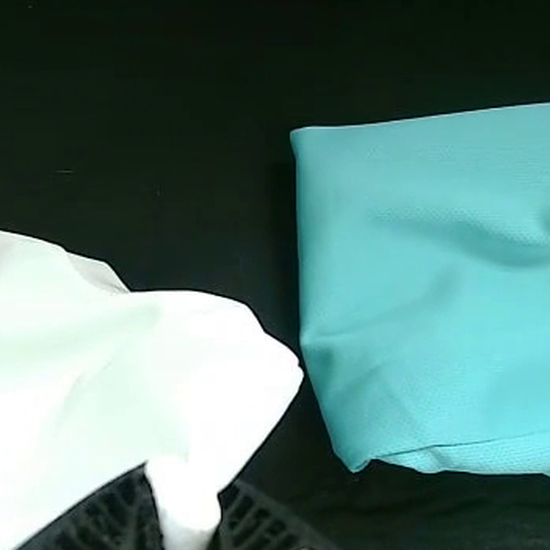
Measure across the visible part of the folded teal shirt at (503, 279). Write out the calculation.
True span ≈ 13.6 cm
Edge pixels: (503, 108), (503, 474)
Span in the image = 474 − 108 = 366 px
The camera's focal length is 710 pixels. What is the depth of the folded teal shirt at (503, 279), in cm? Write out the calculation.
Depth = focal length × true span ÷ span in the image = 710 × 13.6 ÷ 366 = 26.4 cm
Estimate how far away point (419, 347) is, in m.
0.249
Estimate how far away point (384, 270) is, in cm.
26.0
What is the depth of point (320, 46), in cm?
29.8
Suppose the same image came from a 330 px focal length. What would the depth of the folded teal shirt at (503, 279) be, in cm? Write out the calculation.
Depth = focal length × true span ÷ span in the image = 330 × 13.6 ÷ 366 = 12.3 cm
